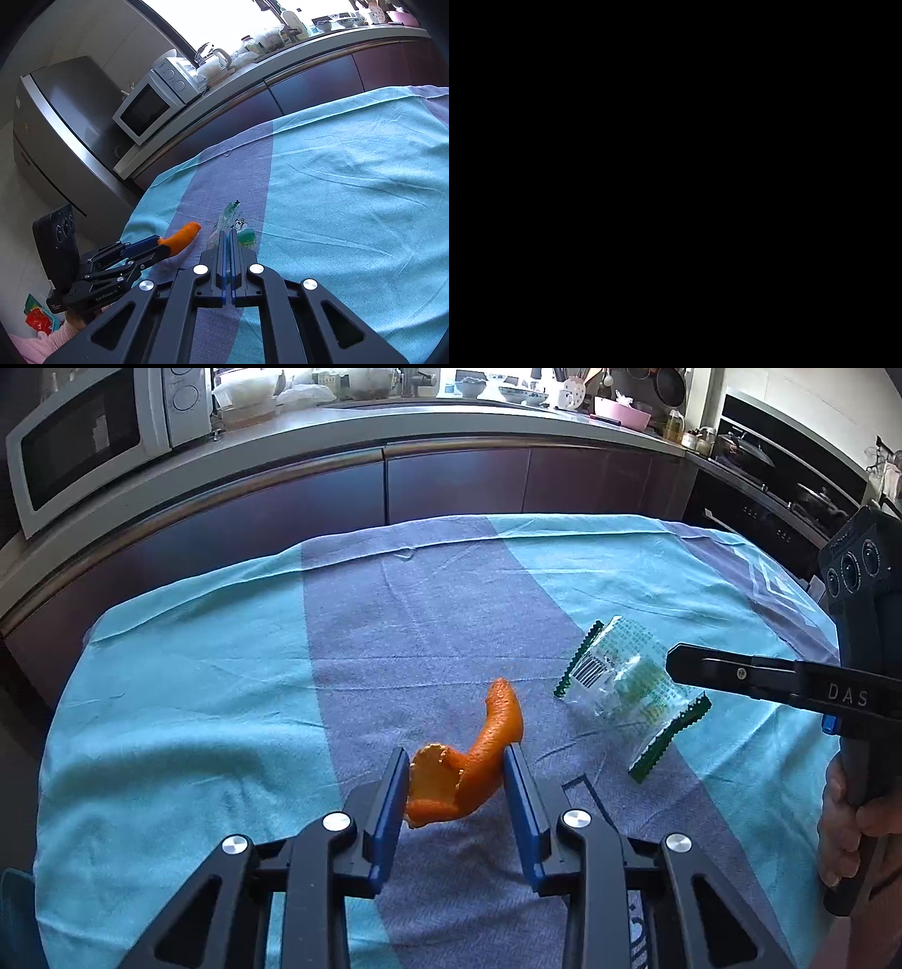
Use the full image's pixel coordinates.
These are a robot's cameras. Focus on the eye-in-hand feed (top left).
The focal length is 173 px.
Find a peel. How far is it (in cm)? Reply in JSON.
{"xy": [184, 235], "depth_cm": 19.9}
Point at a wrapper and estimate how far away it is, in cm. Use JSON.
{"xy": [247, 237], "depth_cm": 14.3}
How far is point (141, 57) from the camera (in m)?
0.77
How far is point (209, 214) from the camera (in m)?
0.23
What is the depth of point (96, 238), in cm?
114.6
